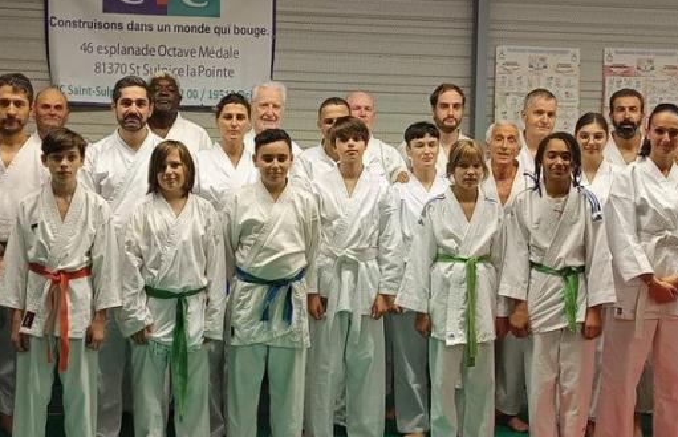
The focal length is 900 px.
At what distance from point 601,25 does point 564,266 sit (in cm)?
369

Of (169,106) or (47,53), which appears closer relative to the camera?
(169,106)

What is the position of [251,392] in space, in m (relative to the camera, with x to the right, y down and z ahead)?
(-0.46, 0.91, 4.70)

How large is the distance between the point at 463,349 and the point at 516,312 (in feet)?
1.12

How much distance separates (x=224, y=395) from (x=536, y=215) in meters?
2.06

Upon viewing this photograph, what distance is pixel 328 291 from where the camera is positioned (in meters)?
4.99

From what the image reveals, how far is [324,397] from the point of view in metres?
4.95

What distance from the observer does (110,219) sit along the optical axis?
4.39 metres

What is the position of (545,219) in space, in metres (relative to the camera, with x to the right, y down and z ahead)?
(1.05, 0.01, 4.60)

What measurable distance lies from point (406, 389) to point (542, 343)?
1.17 m

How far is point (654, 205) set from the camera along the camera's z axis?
183 inches

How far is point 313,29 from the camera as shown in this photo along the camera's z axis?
7.27 meters

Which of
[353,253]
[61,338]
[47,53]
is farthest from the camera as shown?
[47,53]

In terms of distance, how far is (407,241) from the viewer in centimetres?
526

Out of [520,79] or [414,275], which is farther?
[520,79]

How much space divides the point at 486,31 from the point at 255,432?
3996 millimetres

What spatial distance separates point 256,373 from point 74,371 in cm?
92

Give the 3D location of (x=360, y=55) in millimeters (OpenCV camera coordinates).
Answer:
(171, -1318, 7351)

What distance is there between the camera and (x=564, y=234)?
4.58 m

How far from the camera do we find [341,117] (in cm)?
531

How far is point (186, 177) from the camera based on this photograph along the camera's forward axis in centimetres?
455

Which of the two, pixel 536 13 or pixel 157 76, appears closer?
pixel 157 76

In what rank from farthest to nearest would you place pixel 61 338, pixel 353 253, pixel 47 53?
pixel 47 53 > pixel 353 253 > pixel 61 338
